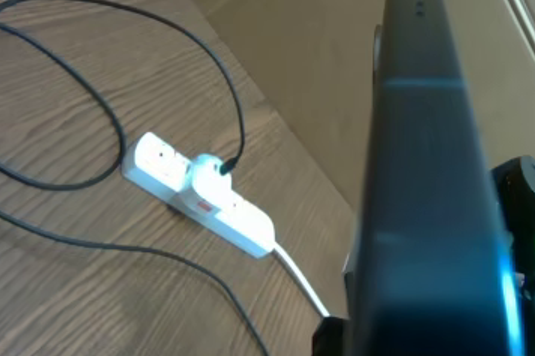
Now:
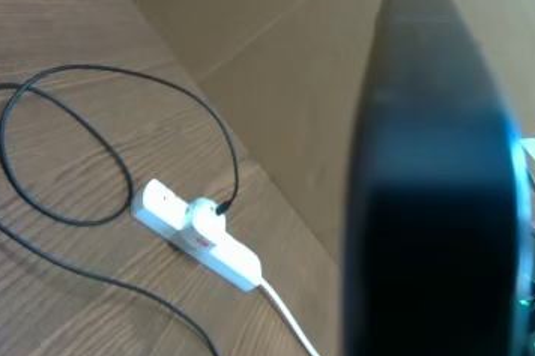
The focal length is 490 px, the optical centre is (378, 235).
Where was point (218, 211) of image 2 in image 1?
[223, 169]
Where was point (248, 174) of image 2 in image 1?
[263, 124]
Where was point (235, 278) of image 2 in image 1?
[244, 244]
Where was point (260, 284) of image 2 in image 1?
[274, 249]
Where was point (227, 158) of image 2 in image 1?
[234, 109]
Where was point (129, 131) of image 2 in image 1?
[122, 75]
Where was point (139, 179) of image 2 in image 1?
[132, 132]
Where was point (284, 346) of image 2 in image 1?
[300, 317]
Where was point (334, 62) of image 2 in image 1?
out of view
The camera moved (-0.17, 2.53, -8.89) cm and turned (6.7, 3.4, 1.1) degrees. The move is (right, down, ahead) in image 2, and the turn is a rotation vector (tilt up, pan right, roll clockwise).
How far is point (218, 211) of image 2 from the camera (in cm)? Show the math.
Same point in image 1: (223, 169)
Lens distortion: small
Corrected for the turn = (223, 169) rotated by (-6.7, -3.4, -1.1) degrees = (191, 229)
Disparity in x = 191 - 218 = -27 px
Pixels from centre = 191 - 378 = -187 px
Depth = (focal length * move right - pixels from centre * move ahead) / disparity = (490 * (-0.17) - (-187) * (-8.89)) / (-27) = (-83.3 - 1662.43) / (-27) = -1745.73 / (-27) = 64.7 cm
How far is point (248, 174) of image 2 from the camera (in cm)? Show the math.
Same point in image 1: (263, 124)
Lens distortion: small
Corrected for the turn = (263, 124) rotated by (-6.7, -3.4, -1.1) degrees = (233, 184)
Disparity in x = 233 - 248 = -15 px
Pixels from centre = 233 - 378 = -145 px
Depth = (focal length * move right - pixels from centre * move ahead) / disparity = (490 * (-0.17) - (-145) * (-8.89)) / (-15) = (-83.3 - 1289.05) / (-15) = -1372.35 / (-15) = 91.5 cm
